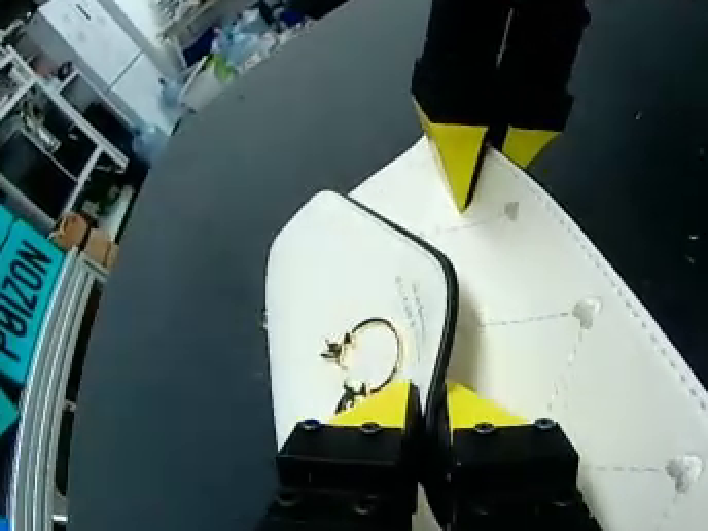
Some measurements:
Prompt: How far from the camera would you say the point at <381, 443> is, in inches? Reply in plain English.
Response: The point at <381, 443> appears at a camera distance of 3.4 inches.

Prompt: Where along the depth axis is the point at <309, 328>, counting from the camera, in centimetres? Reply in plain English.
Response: The z-distance from the camera to the point at <309, 328> is 16.9 centimetres.

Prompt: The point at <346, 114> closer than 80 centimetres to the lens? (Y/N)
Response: Y

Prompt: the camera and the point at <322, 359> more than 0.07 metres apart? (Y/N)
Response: Y

